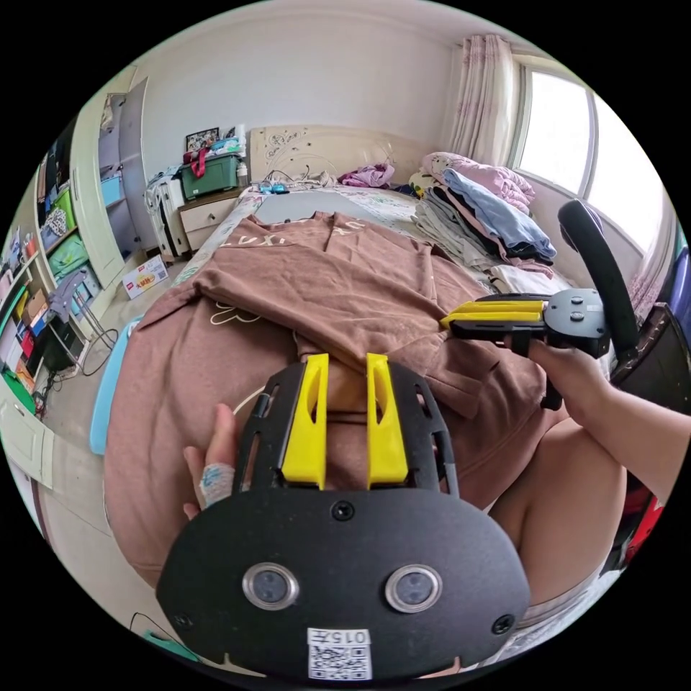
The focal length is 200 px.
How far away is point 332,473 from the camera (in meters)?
0.128

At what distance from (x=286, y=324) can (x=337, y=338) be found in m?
0.060

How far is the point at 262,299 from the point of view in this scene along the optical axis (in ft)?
0.690

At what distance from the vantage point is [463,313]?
20.1cm

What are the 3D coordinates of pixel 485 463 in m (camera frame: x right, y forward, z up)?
(0.122, 0.139, -0.100)

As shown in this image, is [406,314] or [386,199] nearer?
[406,314]

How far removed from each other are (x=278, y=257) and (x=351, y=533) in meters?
0.380

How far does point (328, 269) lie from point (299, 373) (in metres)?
0.236

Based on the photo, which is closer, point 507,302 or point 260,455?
point 260,455

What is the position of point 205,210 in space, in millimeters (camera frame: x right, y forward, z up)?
(-1031, 1011, 1012)

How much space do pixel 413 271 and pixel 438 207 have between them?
44.0 centimetres

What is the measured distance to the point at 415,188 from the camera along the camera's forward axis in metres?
1.238

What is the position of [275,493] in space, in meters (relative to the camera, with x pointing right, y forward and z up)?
(-0.022, 0.048, -0.041)

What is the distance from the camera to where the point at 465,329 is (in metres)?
0.180

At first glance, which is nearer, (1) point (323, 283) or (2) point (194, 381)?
(2) point (194, 381)

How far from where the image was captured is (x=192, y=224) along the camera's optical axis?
1.041 meters

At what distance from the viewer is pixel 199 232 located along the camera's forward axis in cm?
110.9

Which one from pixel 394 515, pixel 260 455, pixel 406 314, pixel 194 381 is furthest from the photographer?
pixel 406 314

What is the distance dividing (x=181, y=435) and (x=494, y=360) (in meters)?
0.310

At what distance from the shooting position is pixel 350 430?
0.151 metres

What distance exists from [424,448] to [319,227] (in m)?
0.549

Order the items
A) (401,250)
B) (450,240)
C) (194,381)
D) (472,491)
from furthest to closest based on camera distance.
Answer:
(450,240), (401,250), (194,381), (472,491)

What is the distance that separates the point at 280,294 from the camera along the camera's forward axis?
0.808ft
